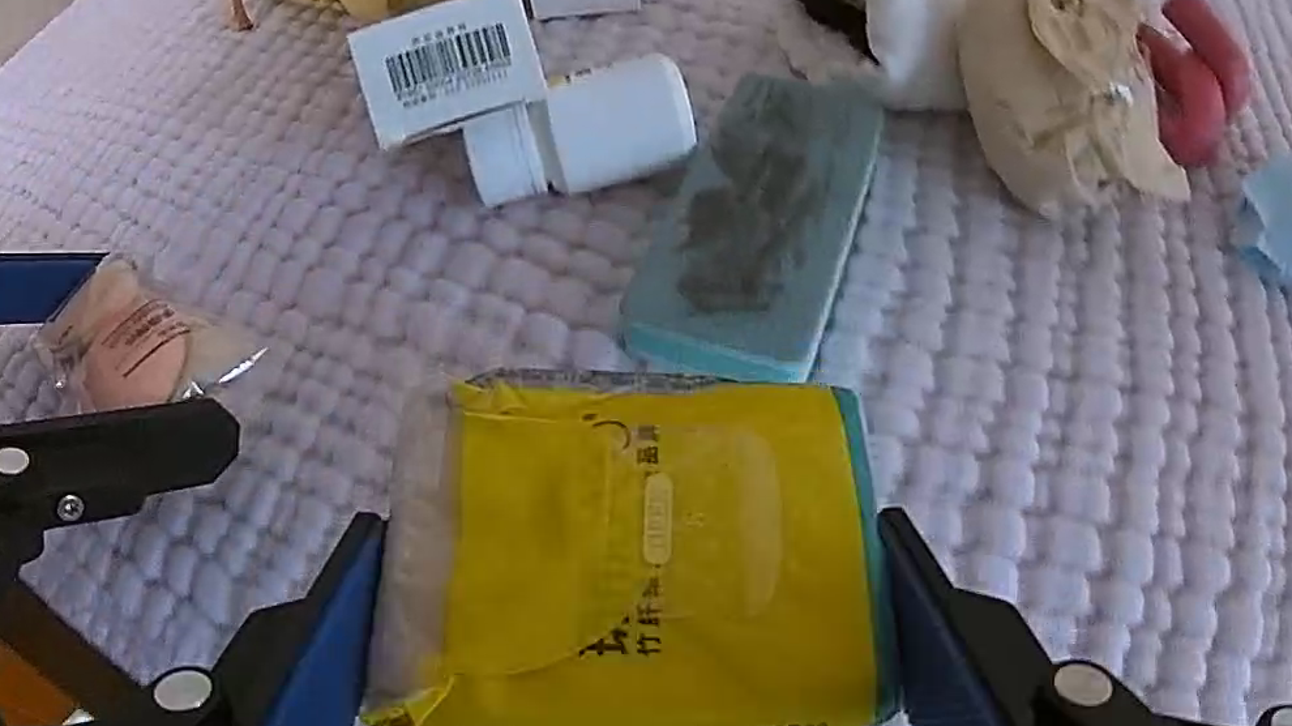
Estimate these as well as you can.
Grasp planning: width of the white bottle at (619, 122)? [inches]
approximately 1.1 inches
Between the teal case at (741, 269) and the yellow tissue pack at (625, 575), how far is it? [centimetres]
approximately 8.4 centimetres
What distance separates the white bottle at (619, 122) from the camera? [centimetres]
approximately 18.6 centimetres
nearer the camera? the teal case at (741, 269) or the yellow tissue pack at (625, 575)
the yellow tissue pack
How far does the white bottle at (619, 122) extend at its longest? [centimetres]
approximately 5.5 centimetres
